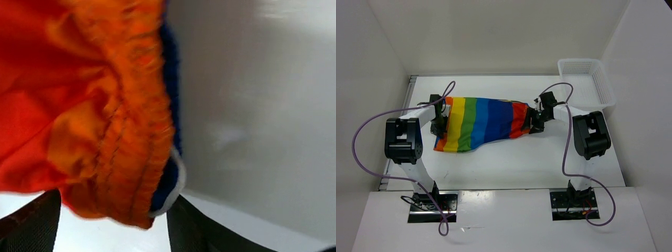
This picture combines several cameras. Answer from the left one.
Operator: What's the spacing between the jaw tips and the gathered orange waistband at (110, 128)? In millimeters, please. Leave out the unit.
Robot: 45
